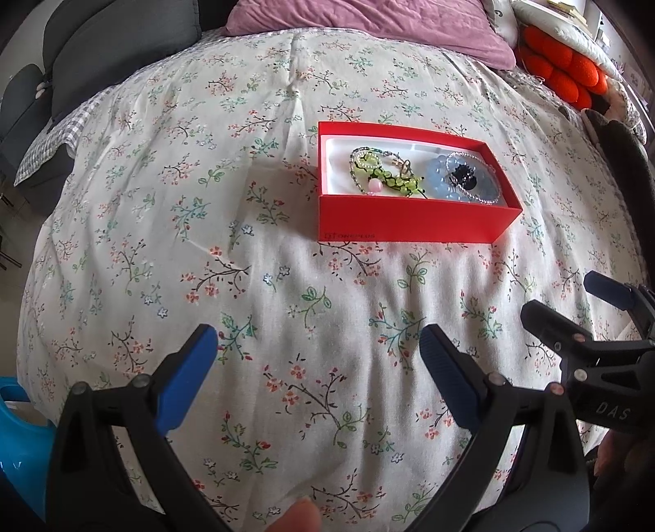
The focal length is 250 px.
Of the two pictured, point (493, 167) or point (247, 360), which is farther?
point (493, 167)

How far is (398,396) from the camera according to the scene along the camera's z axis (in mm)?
153

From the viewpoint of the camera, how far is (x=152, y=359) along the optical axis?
0.159 metres

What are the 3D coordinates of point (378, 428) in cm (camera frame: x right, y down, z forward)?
(4.3, 11.9, 14.2)

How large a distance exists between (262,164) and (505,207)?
0.231 m

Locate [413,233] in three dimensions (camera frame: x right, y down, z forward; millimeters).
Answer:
(80, -20, 198)

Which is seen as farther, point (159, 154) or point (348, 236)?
point (159, 154)

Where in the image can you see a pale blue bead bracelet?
[440, 177]

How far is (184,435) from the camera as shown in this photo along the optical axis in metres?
0.134

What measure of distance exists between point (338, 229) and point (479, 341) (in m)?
0.151

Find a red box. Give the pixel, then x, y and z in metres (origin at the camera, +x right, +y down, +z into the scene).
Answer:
[409,223], at (0.072, -0.027, 0.184)

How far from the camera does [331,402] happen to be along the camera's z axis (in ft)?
0.499

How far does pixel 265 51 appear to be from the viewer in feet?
1.088

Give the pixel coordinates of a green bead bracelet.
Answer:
[378, 172]

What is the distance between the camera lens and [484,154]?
20.5cm

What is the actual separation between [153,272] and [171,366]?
15.3 cm

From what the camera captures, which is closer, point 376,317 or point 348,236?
point 376,317

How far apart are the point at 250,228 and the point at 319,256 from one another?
6.3 centimetres

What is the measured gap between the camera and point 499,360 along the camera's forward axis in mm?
155

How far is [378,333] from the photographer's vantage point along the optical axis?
0.583 feet
